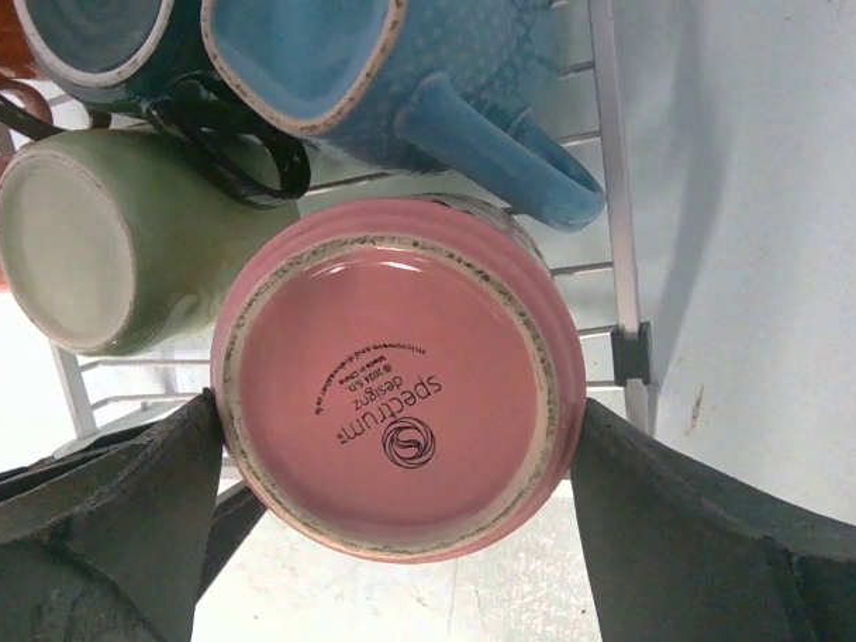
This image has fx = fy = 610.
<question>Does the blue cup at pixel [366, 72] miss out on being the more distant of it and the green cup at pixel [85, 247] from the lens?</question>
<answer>yes</answer>
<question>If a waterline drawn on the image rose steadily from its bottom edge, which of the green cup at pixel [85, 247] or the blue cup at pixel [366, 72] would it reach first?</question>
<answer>the green cup</answer>
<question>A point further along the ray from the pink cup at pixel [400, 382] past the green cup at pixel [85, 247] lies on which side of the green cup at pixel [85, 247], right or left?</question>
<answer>left</answer>
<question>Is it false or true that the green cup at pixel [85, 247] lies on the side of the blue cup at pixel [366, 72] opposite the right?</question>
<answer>true</answer>
